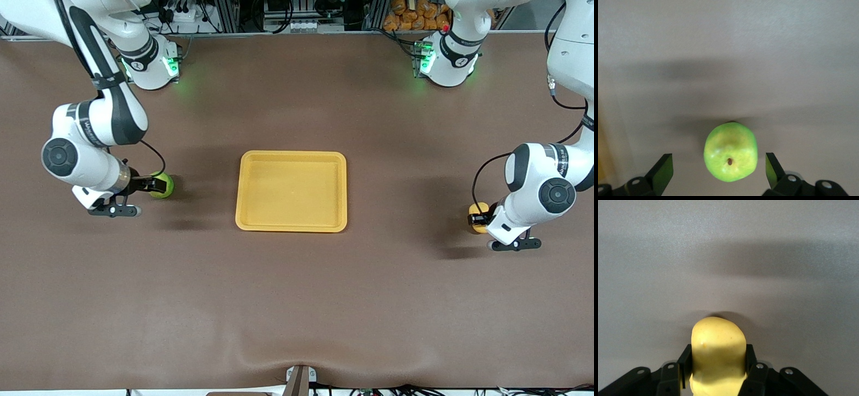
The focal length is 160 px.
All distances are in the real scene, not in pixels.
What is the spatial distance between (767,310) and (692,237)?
0.094 m

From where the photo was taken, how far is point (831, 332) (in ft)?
0.498

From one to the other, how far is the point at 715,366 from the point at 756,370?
0.038 meters

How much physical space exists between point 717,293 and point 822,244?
0.322ft

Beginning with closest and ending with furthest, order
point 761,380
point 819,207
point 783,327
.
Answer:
point 761,380 < point 819,207 < point 783,327

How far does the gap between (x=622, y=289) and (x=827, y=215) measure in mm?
196

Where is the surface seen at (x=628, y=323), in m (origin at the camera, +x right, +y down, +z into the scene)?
(-0.108, 0.025, 0.167)

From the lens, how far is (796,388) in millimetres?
92

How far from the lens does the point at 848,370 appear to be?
163 mm

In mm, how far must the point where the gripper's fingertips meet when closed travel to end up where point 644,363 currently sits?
91

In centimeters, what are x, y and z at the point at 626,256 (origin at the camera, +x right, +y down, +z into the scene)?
(-9.6, -4.0, 14.6)

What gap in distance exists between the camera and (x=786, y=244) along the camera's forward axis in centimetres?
13.2

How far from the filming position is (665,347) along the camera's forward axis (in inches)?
6.80

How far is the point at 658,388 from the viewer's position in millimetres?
86

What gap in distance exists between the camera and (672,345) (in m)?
0.171

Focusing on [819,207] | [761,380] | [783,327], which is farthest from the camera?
[783,327]

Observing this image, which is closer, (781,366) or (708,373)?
(708,373)

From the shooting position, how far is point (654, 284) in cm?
15.2

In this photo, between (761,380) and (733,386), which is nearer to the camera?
(761,380)

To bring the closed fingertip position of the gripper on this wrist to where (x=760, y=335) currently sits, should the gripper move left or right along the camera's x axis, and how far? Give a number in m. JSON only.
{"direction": "right", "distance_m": 0.042}

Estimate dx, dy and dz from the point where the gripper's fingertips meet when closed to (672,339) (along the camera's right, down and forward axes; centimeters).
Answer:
(-5.1, -1.9, 0.4)

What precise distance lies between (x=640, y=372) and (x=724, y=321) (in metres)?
0.075

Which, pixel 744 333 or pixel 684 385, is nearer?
pixel 684 385

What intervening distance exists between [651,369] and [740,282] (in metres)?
0.146

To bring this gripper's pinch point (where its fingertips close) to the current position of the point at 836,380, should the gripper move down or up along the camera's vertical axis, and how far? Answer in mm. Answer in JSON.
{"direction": "down", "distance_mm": 24}

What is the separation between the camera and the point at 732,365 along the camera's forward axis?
0.134 m

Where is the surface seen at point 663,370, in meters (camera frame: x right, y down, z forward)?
(-0.048, 0.050, 0.112)
